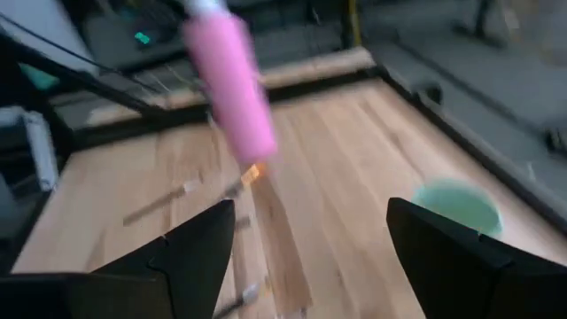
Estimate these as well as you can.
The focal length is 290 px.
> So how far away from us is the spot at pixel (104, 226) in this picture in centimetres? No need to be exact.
45 cm.
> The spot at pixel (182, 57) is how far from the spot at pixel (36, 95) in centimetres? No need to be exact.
44 cm.
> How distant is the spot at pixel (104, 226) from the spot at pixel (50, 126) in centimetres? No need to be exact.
28 cm.
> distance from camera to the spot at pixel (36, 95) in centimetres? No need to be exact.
54 cm.
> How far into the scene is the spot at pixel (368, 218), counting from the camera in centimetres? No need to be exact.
41 cm.
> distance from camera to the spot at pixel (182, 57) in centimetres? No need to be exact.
90 cm.
